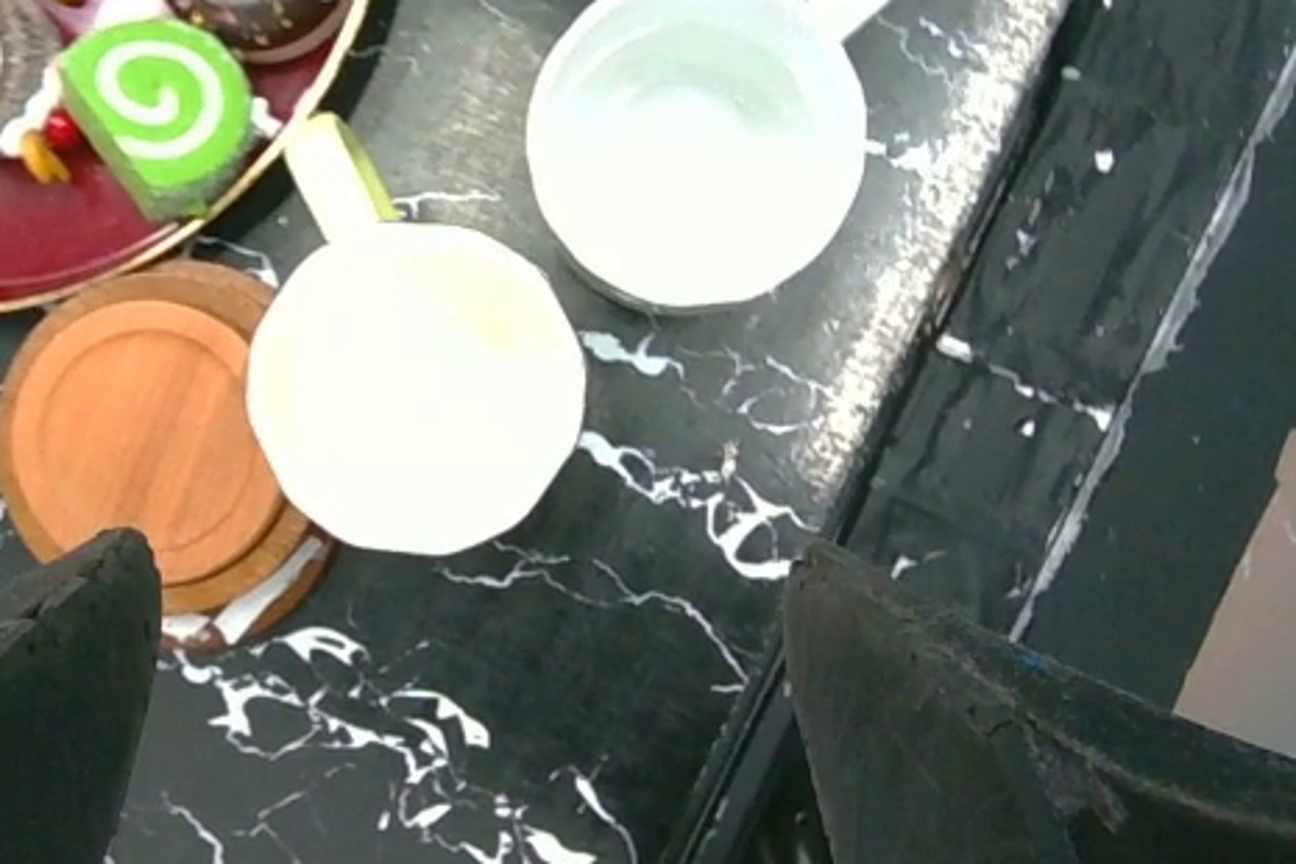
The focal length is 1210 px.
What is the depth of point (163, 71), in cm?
37.0
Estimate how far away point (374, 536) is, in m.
0.30
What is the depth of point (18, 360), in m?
0.38
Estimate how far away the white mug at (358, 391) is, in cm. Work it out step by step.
True size ≈ 7.9 cm
Edges: (285, 491), (478, 231)
Size in the image = √((478 − 285)² + (491 − 231)²) = 324 px
Distance from the camera = focal length × true size / size in the image = 1210 × 7.9 / 324 = 29.5 cm
